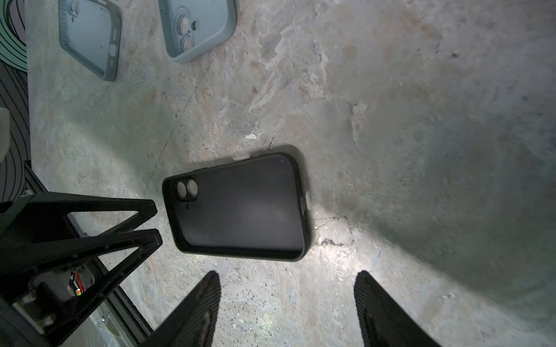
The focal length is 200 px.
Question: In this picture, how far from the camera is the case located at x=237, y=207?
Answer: 0.168 m

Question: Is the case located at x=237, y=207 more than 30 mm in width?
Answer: Yep

